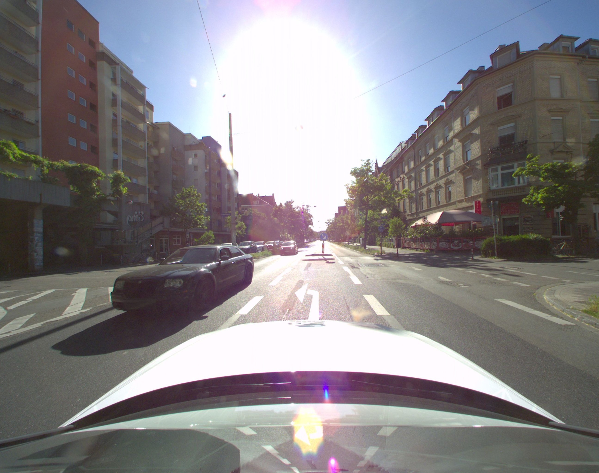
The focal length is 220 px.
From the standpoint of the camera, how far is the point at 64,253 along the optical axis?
2207 centimetres

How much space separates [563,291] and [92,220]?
28.9 metres

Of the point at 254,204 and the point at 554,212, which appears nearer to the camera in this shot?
the point at 554,212

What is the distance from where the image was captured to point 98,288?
880cm

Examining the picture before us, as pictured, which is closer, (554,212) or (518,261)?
(518,261)

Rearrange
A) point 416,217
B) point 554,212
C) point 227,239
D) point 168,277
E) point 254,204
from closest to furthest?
point 168,277, point 554,212, point 416,217, point 227,239, point 254,204

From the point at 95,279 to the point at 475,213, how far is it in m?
27.7

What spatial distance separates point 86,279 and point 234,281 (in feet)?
34.1

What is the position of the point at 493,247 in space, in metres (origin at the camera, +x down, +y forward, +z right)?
(0.72, 13.64, 11.56)

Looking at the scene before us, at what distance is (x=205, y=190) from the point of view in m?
46.4

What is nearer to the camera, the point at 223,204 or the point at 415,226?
the point at 415,226

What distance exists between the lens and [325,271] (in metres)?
10.4

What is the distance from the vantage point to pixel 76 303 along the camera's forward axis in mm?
6217

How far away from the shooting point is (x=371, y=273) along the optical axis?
9311mm

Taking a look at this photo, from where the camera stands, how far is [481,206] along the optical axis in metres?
20.8

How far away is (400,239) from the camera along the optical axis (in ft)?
92.9

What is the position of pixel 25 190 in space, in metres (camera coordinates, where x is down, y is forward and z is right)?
(-2.94, 15.10, -18.71)

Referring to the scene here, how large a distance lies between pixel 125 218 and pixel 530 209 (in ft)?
120

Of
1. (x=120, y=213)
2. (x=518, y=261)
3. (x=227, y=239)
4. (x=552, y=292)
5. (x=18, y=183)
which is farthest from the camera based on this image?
(x=227, y=239)

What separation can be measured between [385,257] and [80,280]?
18.2 meters

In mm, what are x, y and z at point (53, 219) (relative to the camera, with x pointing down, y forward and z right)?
(-1514, 22208, -24833)

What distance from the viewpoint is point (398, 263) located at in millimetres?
12105

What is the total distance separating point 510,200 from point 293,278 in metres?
21.8
